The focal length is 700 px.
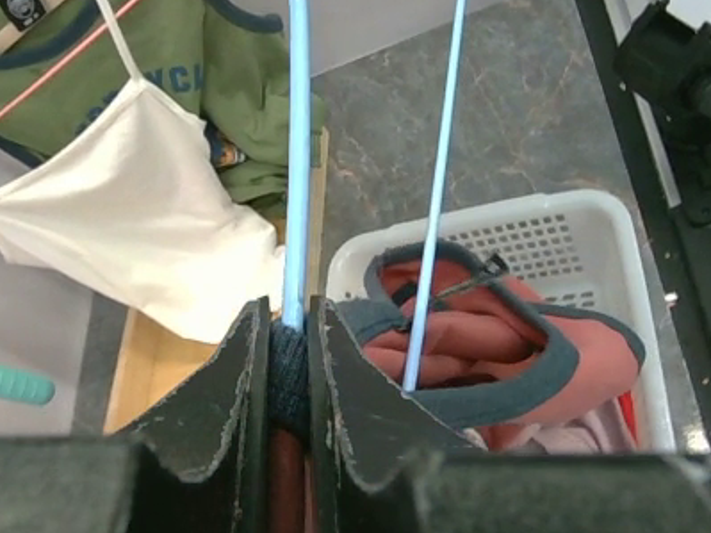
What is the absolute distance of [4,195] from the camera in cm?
62.5

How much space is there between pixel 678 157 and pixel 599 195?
5.43 inches

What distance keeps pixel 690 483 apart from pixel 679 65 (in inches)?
23.10

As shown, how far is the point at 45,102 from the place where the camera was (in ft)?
2.152

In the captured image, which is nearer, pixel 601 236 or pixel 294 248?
pixel 294 248

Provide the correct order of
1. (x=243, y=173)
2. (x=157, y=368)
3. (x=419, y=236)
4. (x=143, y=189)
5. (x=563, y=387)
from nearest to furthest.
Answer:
(x=563, y=387) → (x=419, y=236) → (x=143, y=189) → (x=243, y=173) → (x=157, y=368)

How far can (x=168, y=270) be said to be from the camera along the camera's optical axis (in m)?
0.767

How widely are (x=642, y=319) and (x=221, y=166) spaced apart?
17.99 inches

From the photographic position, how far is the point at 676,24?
556 mm

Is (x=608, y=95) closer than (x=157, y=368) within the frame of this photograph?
Yes

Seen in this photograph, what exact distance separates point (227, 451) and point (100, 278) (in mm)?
688

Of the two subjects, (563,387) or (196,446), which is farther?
(563,387)

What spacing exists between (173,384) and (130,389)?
50mm

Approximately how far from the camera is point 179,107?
0.645 m

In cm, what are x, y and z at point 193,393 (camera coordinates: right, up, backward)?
(-2.2, -1.7, -9.5)

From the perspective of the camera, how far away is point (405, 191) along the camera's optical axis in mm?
797

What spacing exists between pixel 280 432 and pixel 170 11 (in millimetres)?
586

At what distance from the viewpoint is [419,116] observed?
834 mm

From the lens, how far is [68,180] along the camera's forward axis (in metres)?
0.643

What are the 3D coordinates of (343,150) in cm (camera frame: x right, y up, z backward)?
(-1.6, 14.4, -86.4)

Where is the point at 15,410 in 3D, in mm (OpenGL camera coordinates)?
(-412, -176, -822)

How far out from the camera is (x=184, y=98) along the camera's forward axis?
2.207 ft

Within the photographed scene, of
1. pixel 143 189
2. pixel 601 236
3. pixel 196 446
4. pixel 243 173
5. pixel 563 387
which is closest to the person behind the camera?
pixel 196 446
